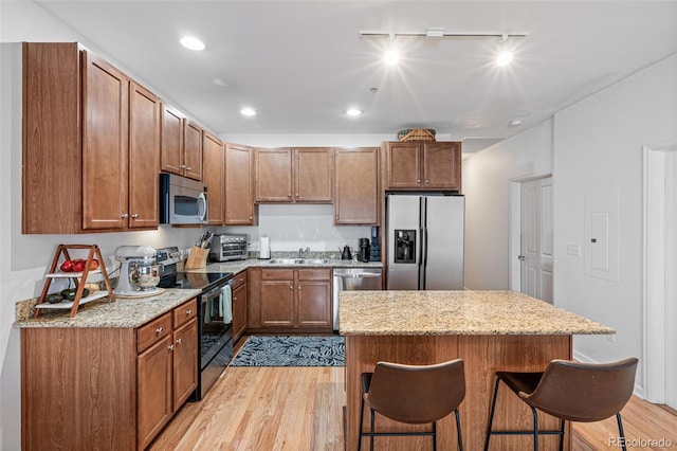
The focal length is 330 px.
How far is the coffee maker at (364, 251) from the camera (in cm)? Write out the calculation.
Edges: (364, 237), (363, 262)
True span ≈ 32.7 cm
Span in the image = sqrt((364 - 363)^2 + (262 - 237)^2) = 25 px
Depth = focal length * true span / span in the image = 330 * 32.7 / 25 = 431.6 cm
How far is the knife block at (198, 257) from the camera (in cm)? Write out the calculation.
Edges: (196, 245), (189, 270)
True span ≈ 29.6 cm
Span in the image = sqrt((196 - 189)^2 + (270 - 245)^2) = 26 px
Depth = focal length * true span / span in the image = 330 * 29.6 / 26 = 375.7 cm
